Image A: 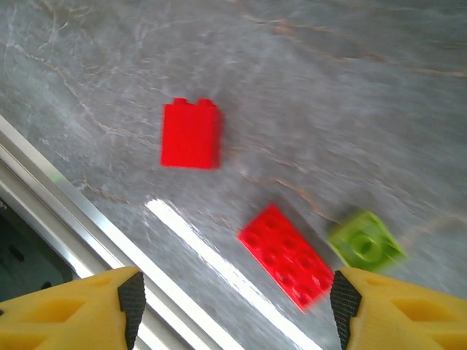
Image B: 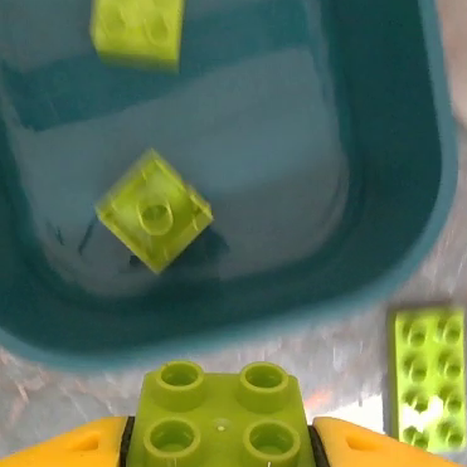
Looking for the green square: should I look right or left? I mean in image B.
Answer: Left
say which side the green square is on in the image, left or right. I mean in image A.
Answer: Right
